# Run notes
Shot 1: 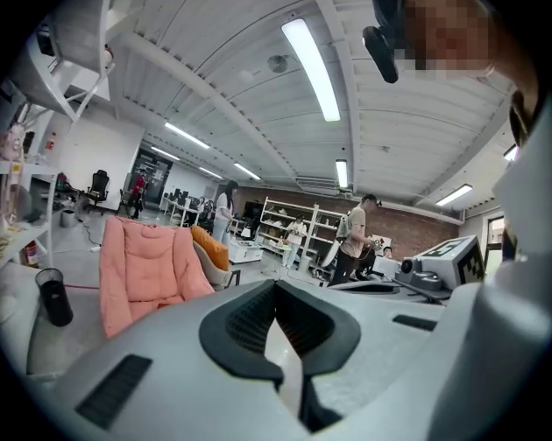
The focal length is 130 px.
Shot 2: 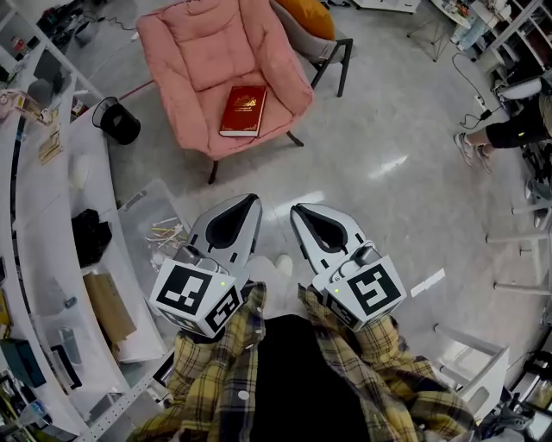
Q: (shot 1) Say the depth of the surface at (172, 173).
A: The depth is 4.31 metres.
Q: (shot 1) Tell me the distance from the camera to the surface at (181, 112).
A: 2.02 metres, roughly.
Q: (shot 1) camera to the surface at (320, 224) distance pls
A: The depth is 3.95 metres.
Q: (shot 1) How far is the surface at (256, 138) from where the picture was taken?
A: 2.57 metres from the camera.
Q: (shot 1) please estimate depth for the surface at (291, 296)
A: 0.08 metres from the camera.
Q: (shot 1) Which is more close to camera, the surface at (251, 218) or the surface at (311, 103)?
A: The surface at (311, 103) is closest.
